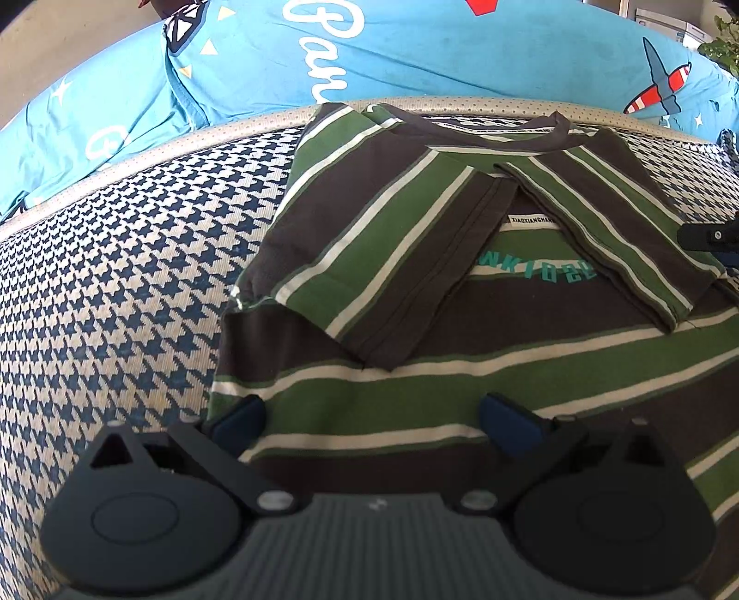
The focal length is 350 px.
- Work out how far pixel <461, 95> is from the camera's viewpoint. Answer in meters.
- 0.317 m, roughly.
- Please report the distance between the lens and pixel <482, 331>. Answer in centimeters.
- That's 16.2 cm.
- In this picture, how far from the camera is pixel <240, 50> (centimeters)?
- It's roughly 26.0 cm from the lens.
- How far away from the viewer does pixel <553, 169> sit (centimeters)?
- That's 22.9 cm.
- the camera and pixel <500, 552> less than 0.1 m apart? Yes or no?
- yes
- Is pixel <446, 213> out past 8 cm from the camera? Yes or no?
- yes
